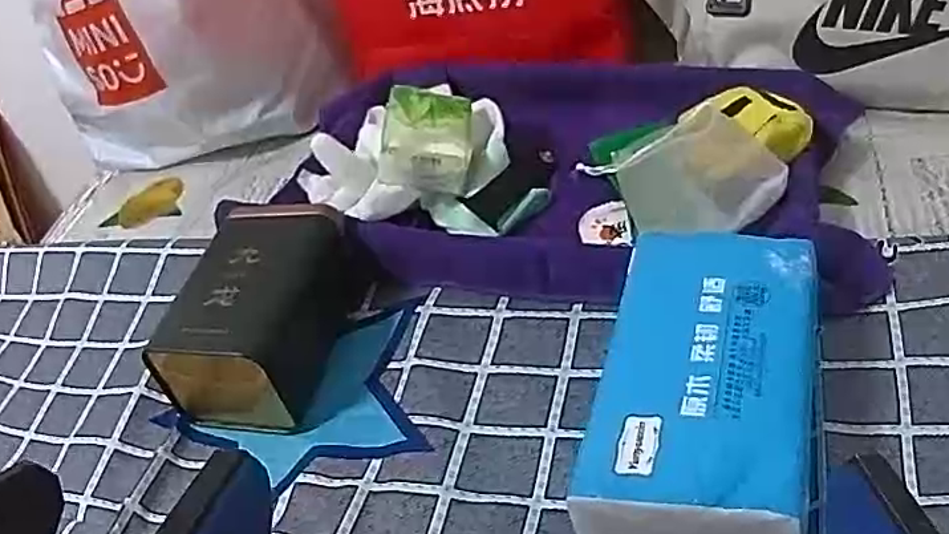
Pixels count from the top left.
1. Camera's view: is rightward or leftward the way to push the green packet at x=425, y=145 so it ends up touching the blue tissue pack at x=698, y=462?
Rightward.
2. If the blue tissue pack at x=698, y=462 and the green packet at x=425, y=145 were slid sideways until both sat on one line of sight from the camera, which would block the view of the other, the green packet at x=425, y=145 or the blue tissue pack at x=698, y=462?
The blue tissue pack.
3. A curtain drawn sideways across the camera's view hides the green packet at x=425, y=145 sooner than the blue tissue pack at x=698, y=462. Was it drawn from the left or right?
Left.
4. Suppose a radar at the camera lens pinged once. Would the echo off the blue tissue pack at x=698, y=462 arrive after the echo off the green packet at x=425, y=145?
No.
